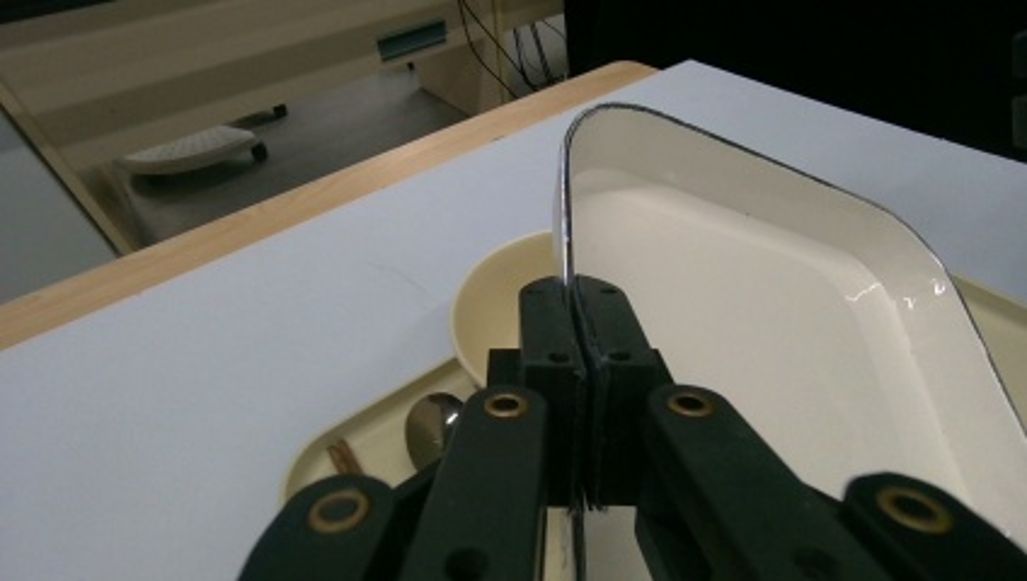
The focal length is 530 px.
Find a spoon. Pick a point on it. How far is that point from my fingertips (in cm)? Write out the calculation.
Where the fingertips would meet: at (559, 325), depth ≈ 11.4 cm
Spoon: at (432, 415), depth ≈ 25.8 cm
Ahead = object depth - fingertip depth = 25.8 - 11.4 = 14.4 cm
Right of the fingertips ≈ -5.0 cm
Down from the fingertips ≈ 5.4 cm
Total distance = √(ahead² + right² + down²) = √(14.4² + (-5.0)² + 5.4²) = 16.2 cm
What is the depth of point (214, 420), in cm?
29.6
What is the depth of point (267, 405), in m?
0.30
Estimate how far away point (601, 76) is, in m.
0.65
